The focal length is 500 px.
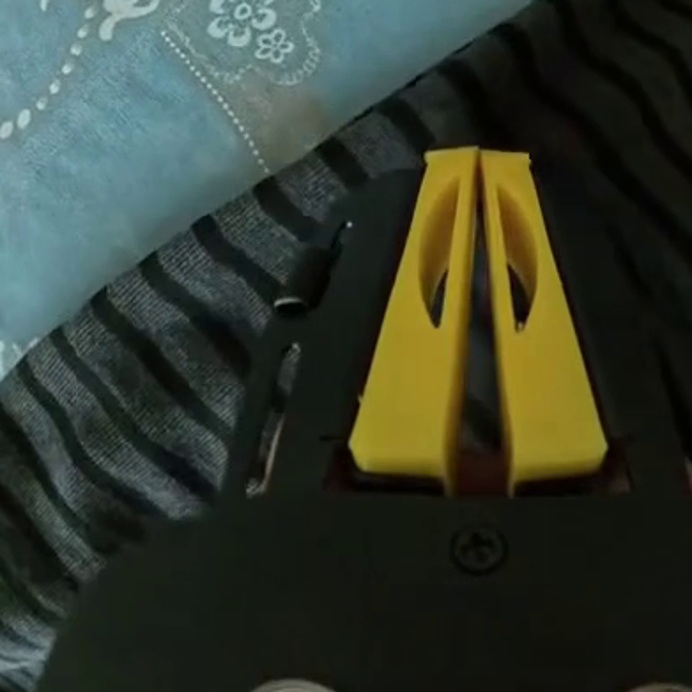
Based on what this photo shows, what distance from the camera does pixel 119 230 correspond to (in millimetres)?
275

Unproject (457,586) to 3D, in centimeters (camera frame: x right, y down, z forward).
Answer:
(1.1, 2.8, 5.5)

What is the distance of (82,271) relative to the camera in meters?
0.28

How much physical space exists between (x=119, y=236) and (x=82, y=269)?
3.3 cm

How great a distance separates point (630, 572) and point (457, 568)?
20 millimetres

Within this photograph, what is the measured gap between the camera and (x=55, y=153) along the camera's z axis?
0.908ft

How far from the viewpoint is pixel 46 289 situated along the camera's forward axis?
0.29m

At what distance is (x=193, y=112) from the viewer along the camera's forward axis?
10.20 inches

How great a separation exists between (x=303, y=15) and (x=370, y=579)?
280mm

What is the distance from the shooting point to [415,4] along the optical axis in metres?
0.23

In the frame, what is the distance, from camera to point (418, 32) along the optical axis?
23.1 centimetres

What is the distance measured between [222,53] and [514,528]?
0.932 ft

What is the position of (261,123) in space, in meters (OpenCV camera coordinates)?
(-0.051, -0.116, 0.253)

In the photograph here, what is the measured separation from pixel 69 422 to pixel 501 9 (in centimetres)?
31.7

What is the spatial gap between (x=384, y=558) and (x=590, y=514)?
25mm

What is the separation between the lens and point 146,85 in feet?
0.86

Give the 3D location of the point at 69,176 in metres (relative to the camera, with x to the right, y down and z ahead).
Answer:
(-0.174, -0.088, 0.277)

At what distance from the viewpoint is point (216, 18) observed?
0.821 feet
